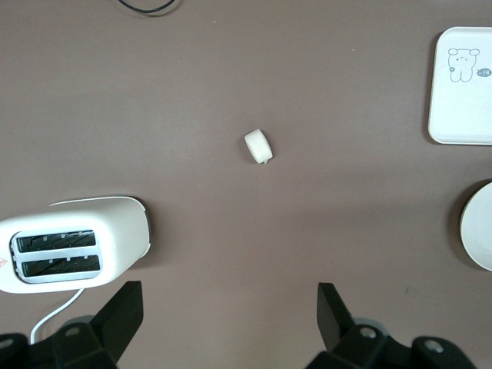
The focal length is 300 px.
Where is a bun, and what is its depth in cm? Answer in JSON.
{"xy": [259, 147], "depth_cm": 56.1}
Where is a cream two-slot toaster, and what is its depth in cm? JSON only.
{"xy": [73, 242], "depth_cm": 52.3}
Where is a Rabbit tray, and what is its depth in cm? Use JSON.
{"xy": [465, 101], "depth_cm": 58.3}
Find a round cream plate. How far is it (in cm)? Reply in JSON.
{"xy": [478, 234], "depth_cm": 60.3}
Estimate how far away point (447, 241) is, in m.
0.616
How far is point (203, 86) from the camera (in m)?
0.591
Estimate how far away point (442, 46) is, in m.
0.574
